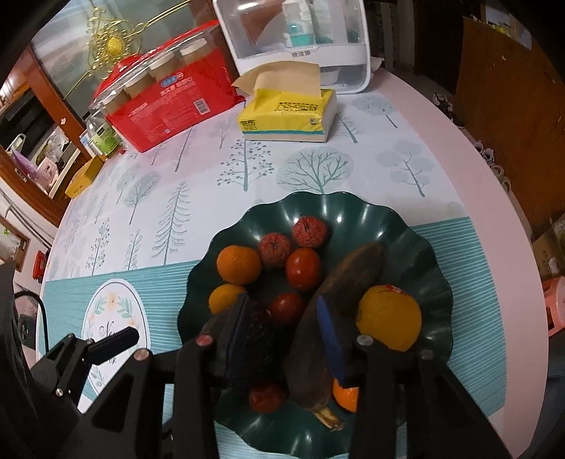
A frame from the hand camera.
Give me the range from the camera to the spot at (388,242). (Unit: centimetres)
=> 18.0
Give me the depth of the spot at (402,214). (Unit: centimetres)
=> 20.7
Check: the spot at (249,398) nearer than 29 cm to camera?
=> Yep
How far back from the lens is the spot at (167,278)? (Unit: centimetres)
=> 23.8
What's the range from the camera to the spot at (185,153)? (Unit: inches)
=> 14.2
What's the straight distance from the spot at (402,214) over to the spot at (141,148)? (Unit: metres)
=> 0.561
